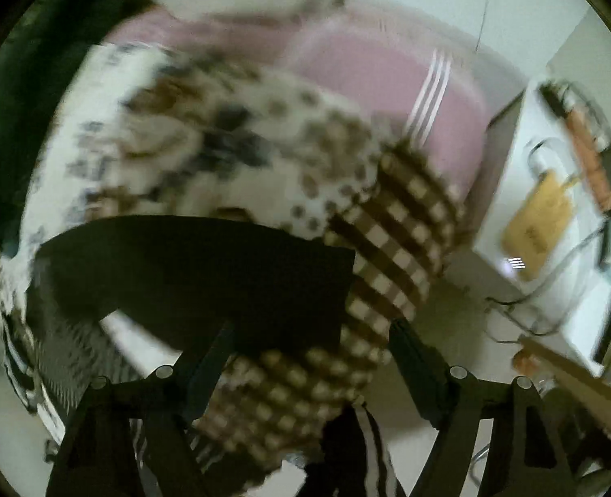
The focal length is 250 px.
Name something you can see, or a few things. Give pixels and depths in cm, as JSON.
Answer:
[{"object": "white table", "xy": [505, 213], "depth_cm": 16.5}]

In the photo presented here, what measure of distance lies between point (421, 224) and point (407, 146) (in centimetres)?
6.0

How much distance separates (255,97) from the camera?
0.623 feet

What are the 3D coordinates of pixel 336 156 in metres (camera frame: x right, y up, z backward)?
(0.023, 0.068, -0.177)

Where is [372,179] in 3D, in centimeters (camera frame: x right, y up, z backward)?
(4.8, 5.0, -17.3)

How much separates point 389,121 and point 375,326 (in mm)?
158

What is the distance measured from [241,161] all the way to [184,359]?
0.521 feet

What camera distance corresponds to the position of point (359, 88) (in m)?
0.176

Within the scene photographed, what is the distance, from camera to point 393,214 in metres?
0.172

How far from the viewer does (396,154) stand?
169mm

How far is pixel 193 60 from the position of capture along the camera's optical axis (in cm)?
20.6

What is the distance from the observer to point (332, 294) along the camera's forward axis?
16.8 cm

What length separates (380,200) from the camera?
173mm

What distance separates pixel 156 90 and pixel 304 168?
0.222 metres

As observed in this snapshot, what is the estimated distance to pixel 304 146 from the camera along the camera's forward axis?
18.0cm
